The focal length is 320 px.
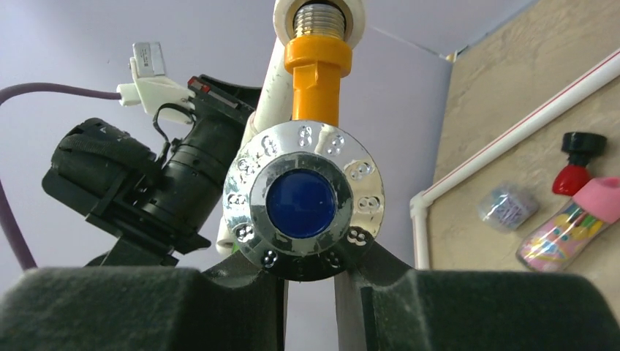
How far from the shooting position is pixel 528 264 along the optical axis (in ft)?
1.207

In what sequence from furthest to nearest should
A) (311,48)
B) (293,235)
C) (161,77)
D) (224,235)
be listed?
(224,235), (161,77), (311,48), (293,235)

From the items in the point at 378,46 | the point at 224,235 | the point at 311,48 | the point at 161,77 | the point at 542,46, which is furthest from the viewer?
the point at 378,46

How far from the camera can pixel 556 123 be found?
435mm

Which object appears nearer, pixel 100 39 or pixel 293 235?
pixel 293 235

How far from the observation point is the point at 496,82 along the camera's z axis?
57.6 centimetres

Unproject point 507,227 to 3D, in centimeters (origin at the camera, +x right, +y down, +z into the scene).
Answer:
(26.1, 6.3, 43.0)

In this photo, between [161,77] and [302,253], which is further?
[161,77]

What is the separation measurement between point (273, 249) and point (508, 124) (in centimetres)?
55.8

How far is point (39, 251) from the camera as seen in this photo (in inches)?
20.04

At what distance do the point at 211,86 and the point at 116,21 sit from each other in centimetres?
46.4

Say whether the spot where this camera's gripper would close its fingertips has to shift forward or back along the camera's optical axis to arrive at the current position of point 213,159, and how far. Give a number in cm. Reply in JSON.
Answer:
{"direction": "forward", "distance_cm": 12.8}

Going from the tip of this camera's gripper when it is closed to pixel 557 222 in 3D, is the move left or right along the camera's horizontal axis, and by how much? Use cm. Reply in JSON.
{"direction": "right", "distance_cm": 27.1}

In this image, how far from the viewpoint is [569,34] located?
1.492 ft

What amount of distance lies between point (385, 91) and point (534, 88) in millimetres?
303

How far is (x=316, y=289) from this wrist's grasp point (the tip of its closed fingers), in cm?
50.3

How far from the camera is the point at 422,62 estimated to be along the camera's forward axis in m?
0.762

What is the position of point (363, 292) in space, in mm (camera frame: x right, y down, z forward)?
(9, 22, 62)

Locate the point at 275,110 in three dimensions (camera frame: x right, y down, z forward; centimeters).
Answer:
(-2.5, -4.3, 19.6)

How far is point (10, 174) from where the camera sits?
1.697ft

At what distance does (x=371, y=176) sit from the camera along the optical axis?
0.086 m

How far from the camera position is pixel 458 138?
0.638m

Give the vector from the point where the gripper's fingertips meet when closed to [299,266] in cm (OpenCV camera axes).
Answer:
(-0.3, 0.7, -6.8)

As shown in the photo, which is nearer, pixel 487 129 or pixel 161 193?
pixel 161 193

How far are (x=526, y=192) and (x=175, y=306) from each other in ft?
1.641

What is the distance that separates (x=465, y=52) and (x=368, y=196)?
0.761 meters

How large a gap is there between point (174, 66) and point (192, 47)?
0.175 feet
